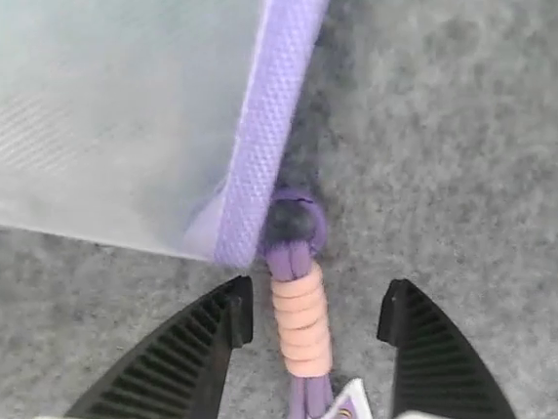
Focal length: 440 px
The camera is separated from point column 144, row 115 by 120 millimetres.
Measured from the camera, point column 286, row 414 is 168 millimetres away.
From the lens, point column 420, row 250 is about 147 millimetres away.
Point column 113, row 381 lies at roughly 87 millimetres from the camera.
